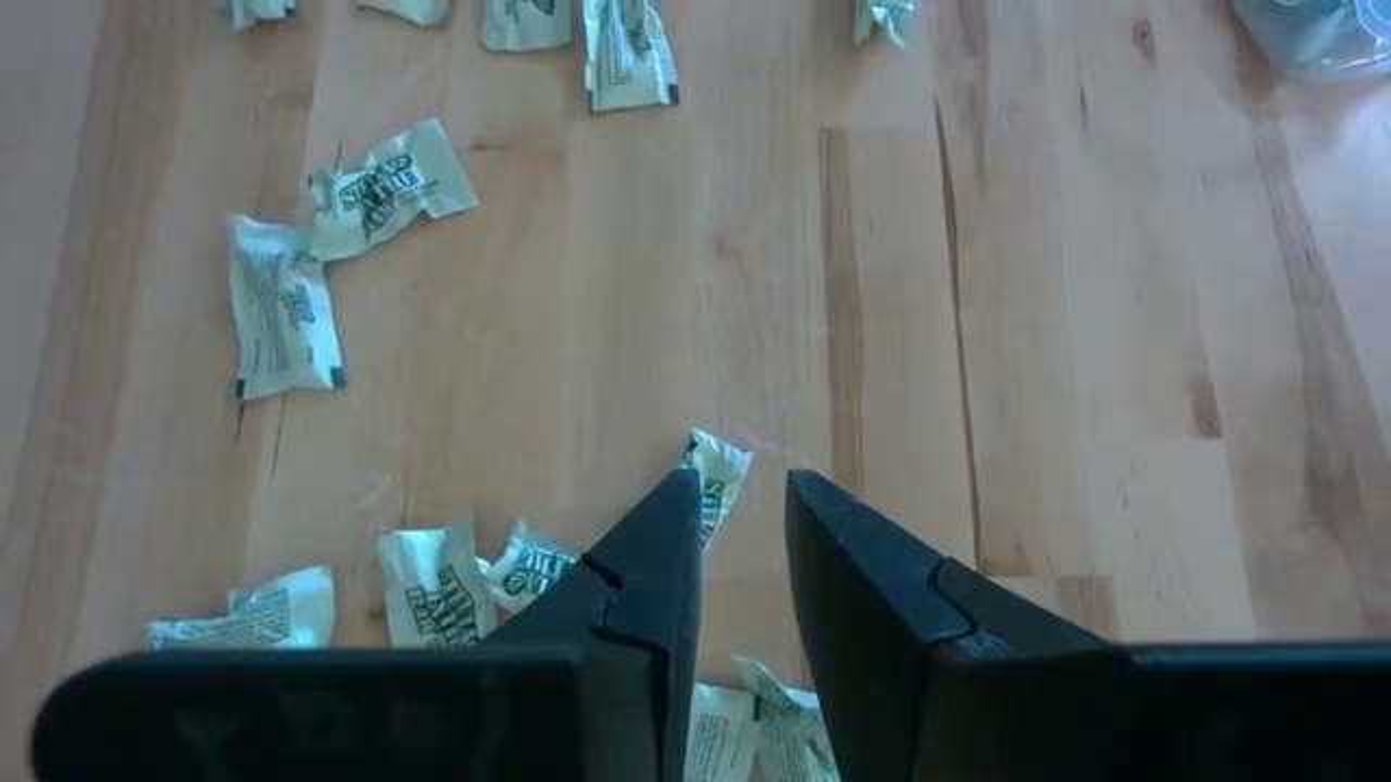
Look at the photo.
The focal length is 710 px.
The z-distance from the camera to the white sachet at (283, 307) is 21.8 centimetres.
In reality, the white sachet at (283, 307) is 3.0 centimetres wide.
